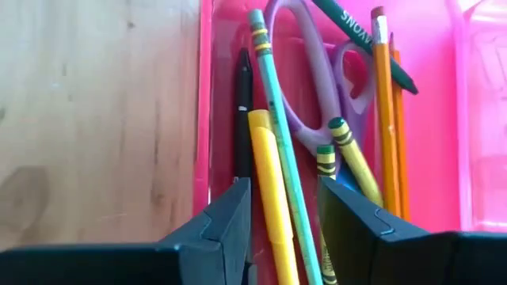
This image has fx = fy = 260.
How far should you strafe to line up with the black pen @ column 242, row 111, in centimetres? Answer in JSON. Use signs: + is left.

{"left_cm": 1.8}

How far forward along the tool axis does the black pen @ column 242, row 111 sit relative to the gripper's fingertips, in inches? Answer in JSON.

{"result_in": 1.0}

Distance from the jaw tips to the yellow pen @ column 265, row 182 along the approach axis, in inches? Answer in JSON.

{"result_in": 0.4}

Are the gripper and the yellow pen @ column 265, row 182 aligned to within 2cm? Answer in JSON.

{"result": true}

